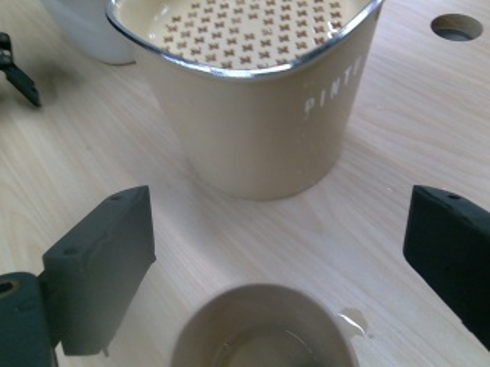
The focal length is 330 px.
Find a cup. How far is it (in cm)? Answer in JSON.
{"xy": [262, 324], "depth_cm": 18.7}
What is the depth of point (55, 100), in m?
0.352
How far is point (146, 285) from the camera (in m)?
0.230
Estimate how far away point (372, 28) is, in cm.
17.5
